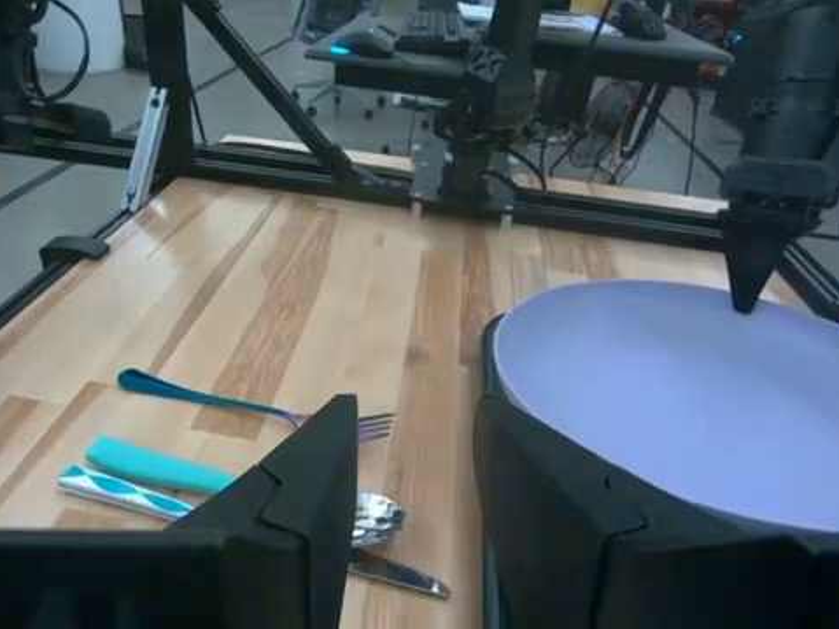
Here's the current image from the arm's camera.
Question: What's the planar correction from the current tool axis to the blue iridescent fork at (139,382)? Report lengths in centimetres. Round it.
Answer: Left by 17 centimetres; down by 13 centimetres.

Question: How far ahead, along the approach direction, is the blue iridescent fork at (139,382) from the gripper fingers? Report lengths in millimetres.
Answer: 268 millimetres.

